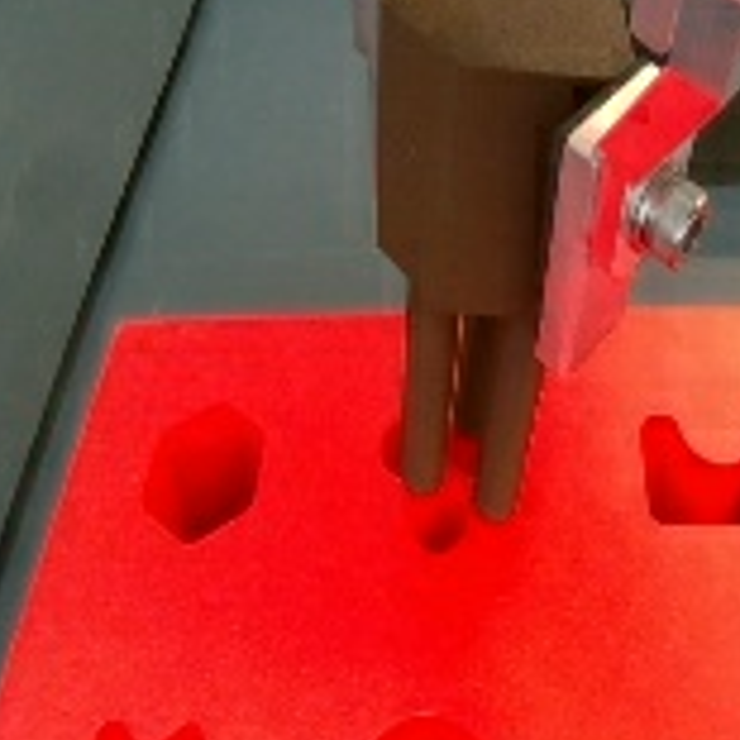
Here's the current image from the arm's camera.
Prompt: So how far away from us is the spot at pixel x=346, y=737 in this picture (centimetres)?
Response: Around 17.1cm.

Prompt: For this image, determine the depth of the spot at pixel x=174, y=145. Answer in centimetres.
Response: Maybe 37.8cm.

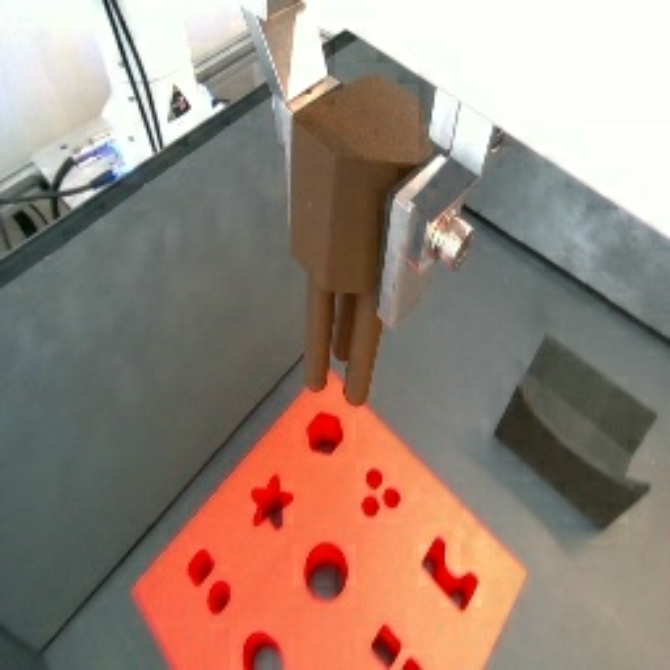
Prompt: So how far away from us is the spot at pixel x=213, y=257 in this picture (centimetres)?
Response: Around 43.3cm.

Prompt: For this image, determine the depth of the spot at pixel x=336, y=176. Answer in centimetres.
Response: Maybe 11.7cm.

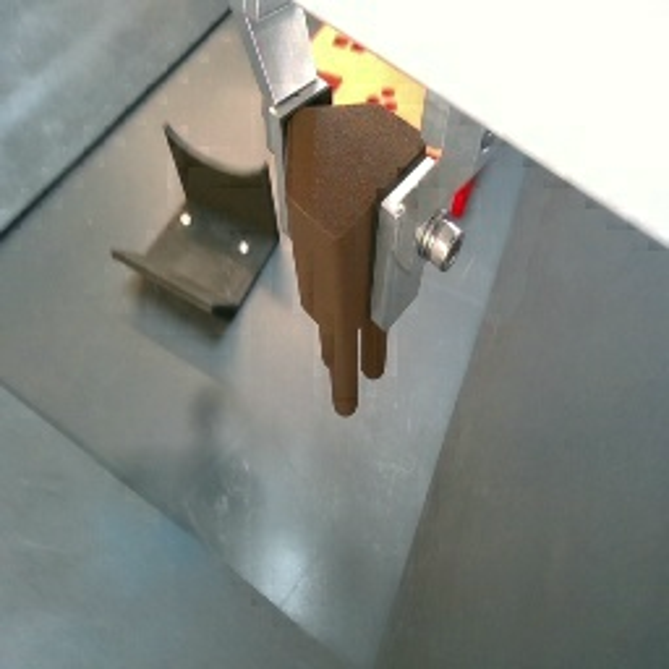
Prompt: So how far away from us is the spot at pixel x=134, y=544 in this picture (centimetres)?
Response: Around 26.8cm.

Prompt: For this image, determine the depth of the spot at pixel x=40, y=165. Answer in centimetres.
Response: Maybe 48.1cm.

